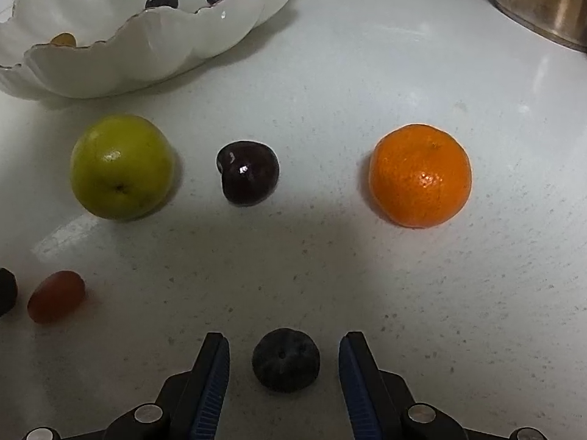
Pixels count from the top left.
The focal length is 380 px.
What's the grasp width for the dark cherry at column 246, row 164? Tell me briefly.
=> 2.5 centimeters or so.
Could you estimate how far the dark cherry at column 246, row 164 is from the camera? Tell me briefly.
=> Maybe 15.6 centimeters.
Where along the depth axis is the white scalloped bowl, counting from the camera? Tell me briefly.
=> Close to 16.8 centimeters.
